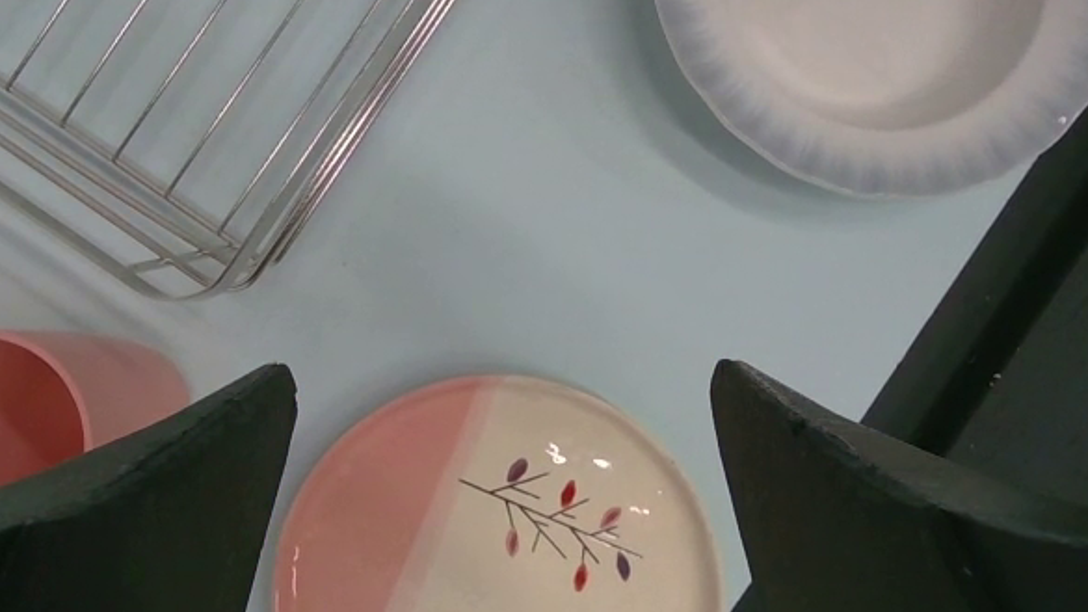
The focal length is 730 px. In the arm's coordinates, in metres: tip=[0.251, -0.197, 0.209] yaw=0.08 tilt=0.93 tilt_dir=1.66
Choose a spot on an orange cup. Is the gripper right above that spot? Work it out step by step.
Orange cup: at (4, 404)
Where the gripper would land: (513, 349)
Offset right in the picture ~ -0.210 m
Offset up in the picture ~ -0.020 m
Picture right, in the arm's axes = (cos(yaw), sin(yaw)) = (cos(0.08), sin(0.08)) = (0.997, 0.080)
Picture up, in the arm's axes = (-sin(yaw), cos(yaw)) = (-0.080, 0.997)
Move = offset right * picture right + offset up * picture up = -0.210 * (0.997, 0.080) + (-0.020) * (-0.080, 0.997) = (-0.208, -0.037) m
Target = tip + move = (0.251, -0.197) + (-0.208, -0.037) = (0.043, -0.234) m
Distance to move = sqrt((-0.208)**2 + (-0.037)**2) = 0.211 m
Lined up (within 0.02 m)? 0.211 >= 0.02, so no
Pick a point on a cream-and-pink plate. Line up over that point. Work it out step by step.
Cream-and-pink plate: at (499, 566)
Where the gripper would land: (513, 349)
Offset right in the picture ~ -0.007 m
Offset up in the picture ~ -0.101 m
Picture right, in the arm's axes = (cos(yaw), sin(yaw)) = (cos(0.08), sin(0.08)) = (0.997, 0.080)
Picture up, in the arm's axes = (-sin(yaw), cos(yaw)) = (-0.080, 0.997)
Move = offset right * picture right + offset up * picture up = -0.007 * (0.997, 0.080) + (-0.101) * (-0.080, 0.997) = (0.001, -0.101) m
Target = tip + move = (0.251, -0.197) + (0.001, -0.101) = (0.252, -0.298) m
Distance to move = sqrt(0.001**2 + (-0.101)**2) = 0.101 m
Lined up already (within 0.02 m)? 0.101 >= 0.02, so no
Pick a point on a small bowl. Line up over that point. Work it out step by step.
Small bowl: at (876, 4)
Where the gripper would land: (513, 349)
Offset right in the picture ~ 0.176 m
Offset up in the picture ~ 0.163 m
Picture right, in the arm's axes = (cos(yaw), sin(yaw)) = (cos(0.08), sin(0.08)) = (0.997, 0.080)
Picture up, in the arm's axes = (-sin(yaw), cos(yaw)) = (-0.080, 0.997)
Move = offset right * picture right + offset up * picture up = 0.176 * (0.997, 0.080) + 0.163 * (-0.080, 0.997) = (0.162, 0.177) m
Target = tip + move = (0.251, -0.197) + (0.162, 0.177) = (0.413, -0.020) m
Distance to move = sqrt(0.162**2 + 0.177**2) = 0.240 m
Lined up already (within 0.02 m)? 0.240 >= 0.02, so no
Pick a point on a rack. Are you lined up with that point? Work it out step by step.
Rack: at (170, 32)
Where the gripper would land: (513, 349)
Offset right in the picture ~ -0.164 m
Offset up in the picture ~ 0.154 m
Picture right, in the arm's axes = (cos(yaw), sin(yaw)) = (cos(0.08), sin(0.08)) = (0.997, 0.080)
Picture up, in the arm's axes = (-sin(yaw), cos(yaw)) = (-0.080, 0.997)
Move = offset right * picture right + offset up * picture up = -0.164 * (0.997, 0.080) + 0.154 * (-0.080, 0.997) = (-0.176, 0.140) m
Target = tip + move = (0.251, -0.197) + (-0.176, 0.140) = (0.075, -0.057) m
Distance to move = sqrt((-0.176)**2 + 0.140**2) = 0.225 m
Lined up (within 0.02 m)? 0.225 >= 0.02, so no
